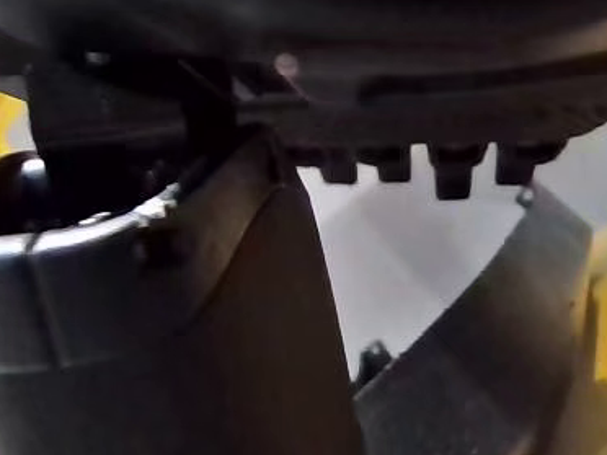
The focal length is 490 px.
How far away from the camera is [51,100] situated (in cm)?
6.9

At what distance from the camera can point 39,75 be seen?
70 mm

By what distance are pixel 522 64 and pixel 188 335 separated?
50 millimetres

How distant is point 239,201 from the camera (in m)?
0.060

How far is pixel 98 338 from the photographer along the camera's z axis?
0.053 metres

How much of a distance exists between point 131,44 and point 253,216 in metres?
0.027

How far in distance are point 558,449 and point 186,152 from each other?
9.8 centimetres

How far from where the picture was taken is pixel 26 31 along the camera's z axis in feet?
0.227

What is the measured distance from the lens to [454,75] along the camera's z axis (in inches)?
2.43

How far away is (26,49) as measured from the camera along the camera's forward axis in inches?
3.05

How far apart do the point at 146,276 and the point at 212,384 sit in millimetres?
14

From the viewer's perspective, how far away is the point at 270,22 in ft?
0.184

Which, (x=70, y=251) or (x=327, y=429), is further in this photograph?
(x=327, y=429)

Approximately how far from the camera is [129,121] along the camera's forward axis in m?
0.066

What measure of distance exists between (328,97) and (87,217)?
0.034 meters

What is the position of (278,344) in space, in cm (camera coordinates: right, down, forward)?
(-0.3, 1.5, 6.4)

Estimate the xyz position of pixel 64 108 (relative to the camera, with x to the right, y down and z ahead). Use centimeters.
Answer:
(-3.1, -1.6, 6.8)

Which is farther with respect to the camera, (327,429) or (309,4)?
(327,429)

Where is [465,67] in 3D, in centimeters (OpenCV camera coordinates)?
(2.0, -2.0, 5.9)
